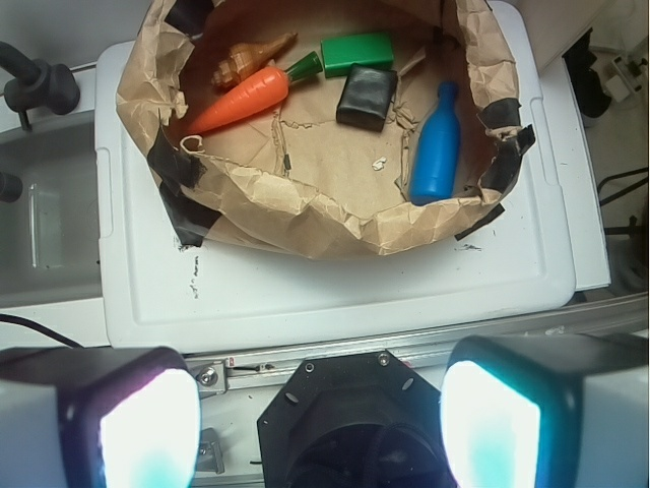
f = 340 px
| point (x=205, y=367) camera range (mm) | 273 |
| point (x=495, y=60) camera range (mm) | 190 |
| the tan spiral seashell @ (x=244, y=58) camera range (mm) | 271 |
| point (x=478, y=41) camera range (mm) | 191 |
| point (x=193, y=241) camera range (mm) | 279 |
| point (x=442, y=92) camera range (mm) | 273 |
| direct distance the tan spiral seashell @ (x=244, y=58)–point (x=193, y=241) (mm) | 157 |
